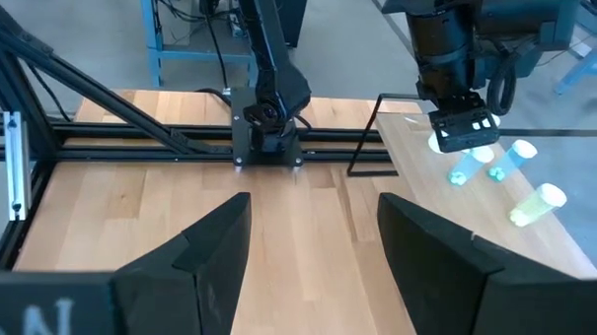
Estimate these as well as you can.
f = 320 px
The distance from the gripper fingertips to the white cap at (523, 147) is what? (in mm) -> approx. 434mm
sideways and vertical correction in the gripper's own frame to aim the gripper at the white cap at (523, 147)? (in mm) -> right: 310mm / down: 80mm
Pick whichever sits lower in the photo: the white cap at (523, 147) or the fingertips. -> the fingertips
